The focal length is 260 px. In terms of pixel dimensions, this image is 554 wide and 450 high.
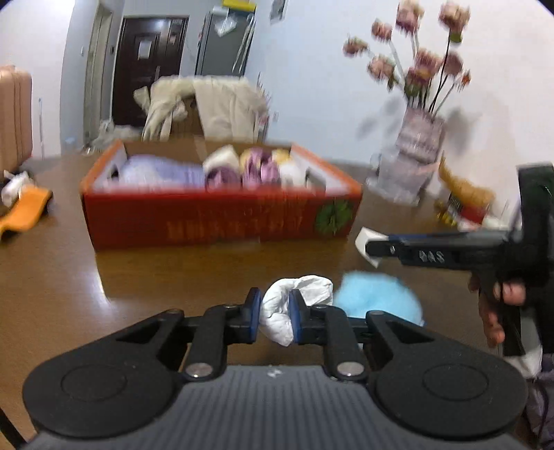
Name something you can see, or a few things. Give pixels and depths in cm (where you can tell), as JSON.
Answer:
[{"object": "white sock", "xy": [277, 308], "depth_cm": 14.4}, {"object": "red box", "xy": [221, 222], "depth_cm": 26.1}, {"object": "blue plush toy", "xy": [377, 301], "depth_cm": 19.9}, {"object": "wooden table", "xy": [52, 277]}]

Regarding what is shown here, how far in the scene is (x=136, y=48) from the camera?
3.00 metres

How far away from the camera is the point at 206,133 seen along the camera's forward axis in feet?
3.29

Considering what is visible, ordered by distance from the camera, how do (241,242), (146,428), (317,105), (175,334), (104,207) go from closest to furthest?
(146,428) < (175,334) < (104,207) < (241,242) < (317,105)

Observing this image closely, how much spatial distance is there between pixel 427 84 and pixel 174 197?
2.159 ft

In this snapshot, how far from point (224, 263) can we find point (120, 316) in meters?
0.12

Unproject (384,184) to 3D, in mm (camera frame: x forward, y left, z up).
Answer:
(568, -252, 112)

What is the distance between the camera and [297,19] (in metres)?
1.37

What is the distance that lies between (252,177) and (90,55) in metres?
3.69

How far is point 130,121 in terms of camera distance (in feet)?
11.81

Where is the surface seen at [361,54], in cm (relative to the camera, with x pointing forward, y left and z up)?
(90.7, -37.0, 78.6)

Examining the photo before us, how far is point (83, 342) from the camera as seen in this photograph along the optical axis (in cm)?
13.9

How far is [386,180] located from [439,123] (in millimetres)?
271

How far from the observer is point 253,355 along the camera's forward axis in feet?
0.57

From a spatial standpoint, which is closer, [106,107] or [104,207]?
[104,207]

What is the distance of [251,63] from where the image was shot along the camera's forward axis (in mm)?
2312

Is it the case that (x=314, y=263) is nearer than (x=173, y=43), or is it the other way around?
(x=314, y=263)

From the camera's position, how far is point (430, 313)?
241 mm
